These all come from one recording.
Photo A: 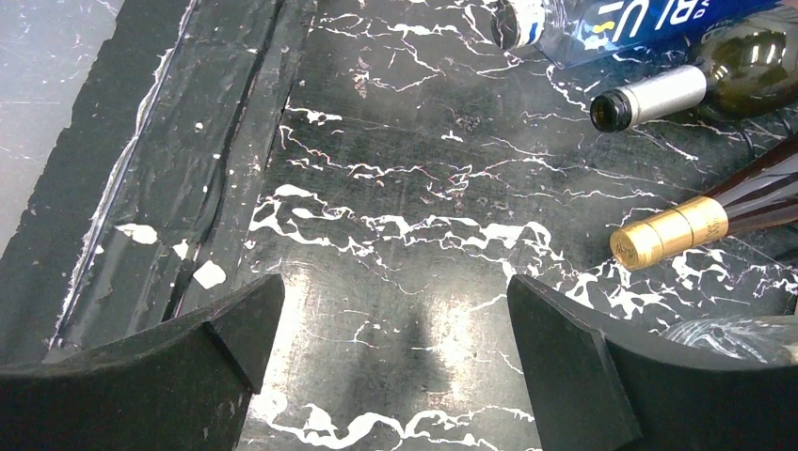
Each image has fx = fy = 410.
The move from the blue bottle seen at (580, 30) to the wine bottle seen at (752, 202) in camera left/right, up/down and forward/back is 10.2 centimeters right, 11.4 centimeters down and 1.3 centimeters back.
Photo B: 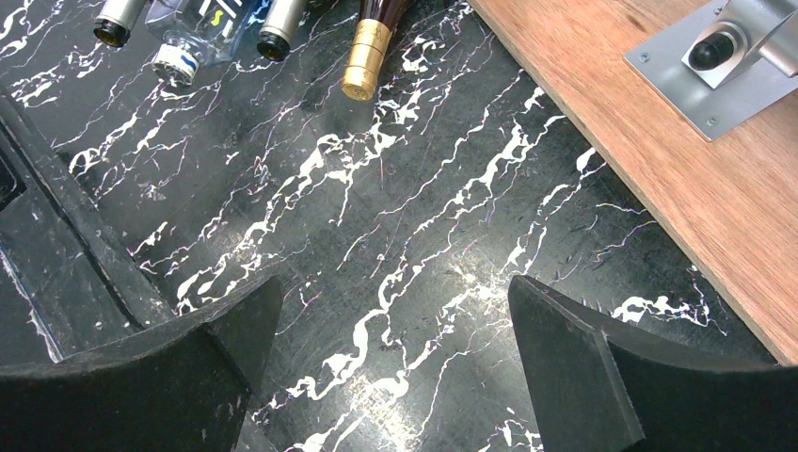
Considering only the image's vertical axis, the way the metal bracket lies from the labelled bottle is down.
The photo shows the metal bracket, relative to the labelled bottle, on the right.
